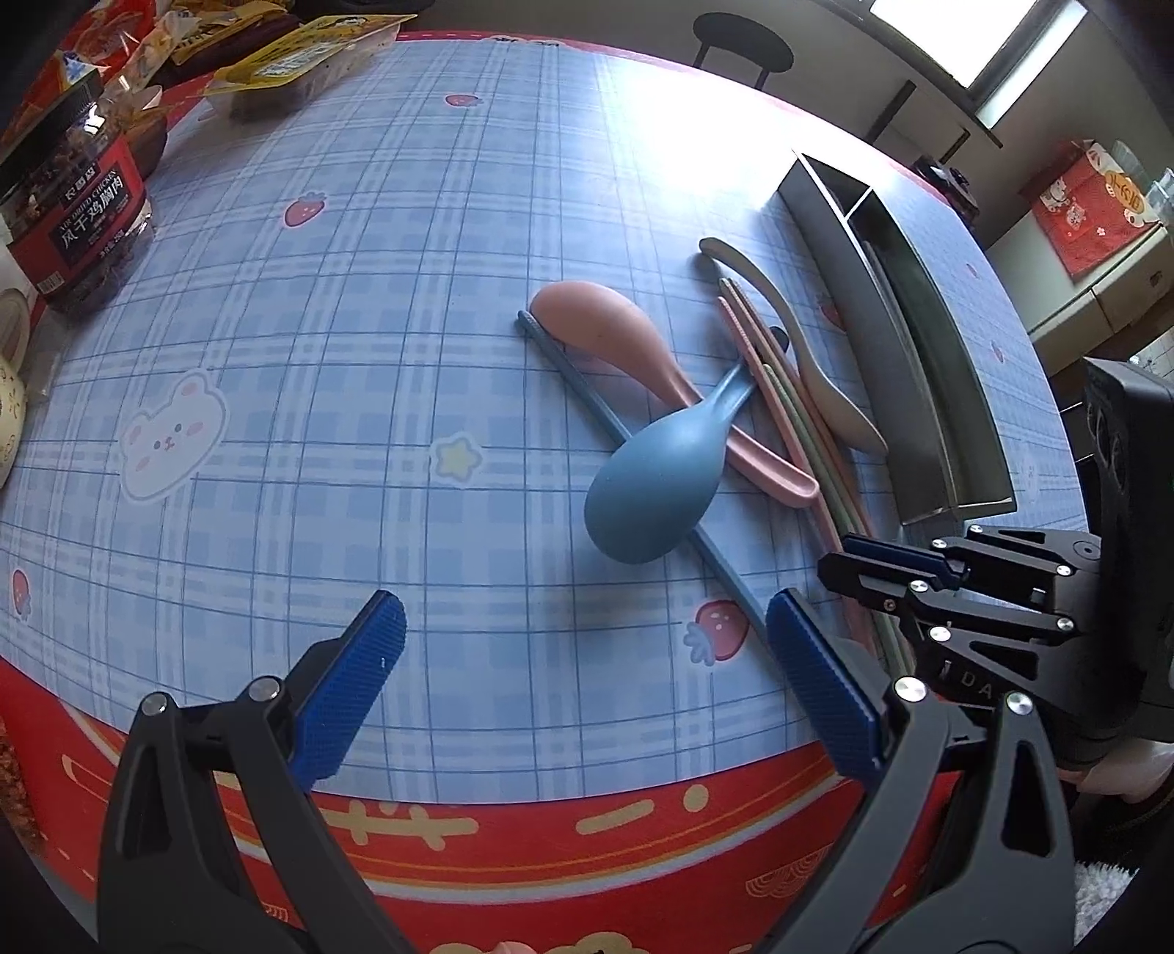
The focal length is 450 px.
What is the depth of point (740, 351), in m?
0.199
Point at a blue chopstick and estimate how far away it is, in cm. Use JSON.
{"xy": [527, 323], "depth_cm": 18.1}
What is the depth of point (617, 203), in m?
0.229
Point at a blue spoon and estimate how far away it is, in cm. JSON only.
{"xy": [650, 494], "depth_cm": 14.0}
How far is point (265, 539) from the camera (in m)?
0.132
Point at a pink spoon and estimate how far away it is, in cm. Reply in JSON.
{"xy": [588, 316], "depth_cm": 17.3}
